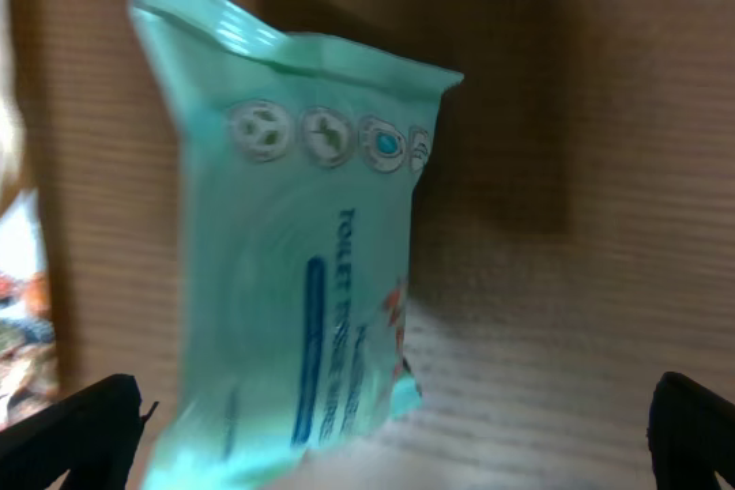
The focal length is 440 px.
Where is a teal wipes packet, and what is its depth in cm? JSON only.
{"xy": [304, 109], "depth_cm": 9.5}
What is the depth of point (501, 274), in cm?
14.4
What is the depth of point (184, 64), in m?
0.084
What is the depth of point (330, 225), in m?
0.100
